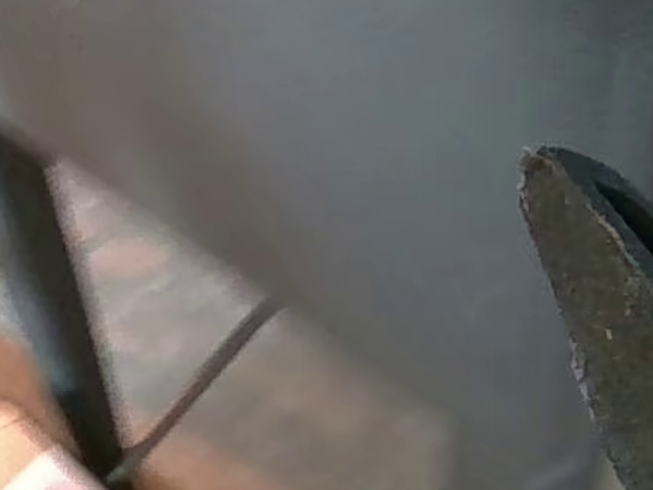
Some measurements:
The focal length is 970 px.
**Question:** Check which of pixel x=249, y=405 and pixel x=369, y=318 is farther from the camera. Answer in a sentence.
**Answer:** Pixel x=249, y=405 is further away.

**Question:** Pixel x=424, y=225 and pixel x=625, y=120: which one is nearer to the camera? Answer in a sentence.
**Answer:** Pixel x=625, y=120 is closer.

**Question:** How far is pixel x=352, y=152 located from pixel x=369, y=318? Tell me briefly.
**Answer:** About 6.9 cm, straight-line.

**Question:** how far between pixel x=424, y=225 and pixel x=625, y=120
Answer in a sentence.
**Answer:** My estimate is 6.3 cm.

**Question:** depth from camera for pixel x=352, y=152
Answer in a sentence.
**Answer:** I'd estimate 23.5 cm.

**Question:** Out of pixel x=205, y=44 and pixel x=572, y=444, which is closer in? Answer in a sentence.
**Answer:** Pixel x=205, y=44 is closest.

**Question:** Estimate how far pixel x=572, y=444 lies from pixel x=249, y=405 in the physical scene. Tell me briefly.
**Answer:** Straight line: 64.0 cm.

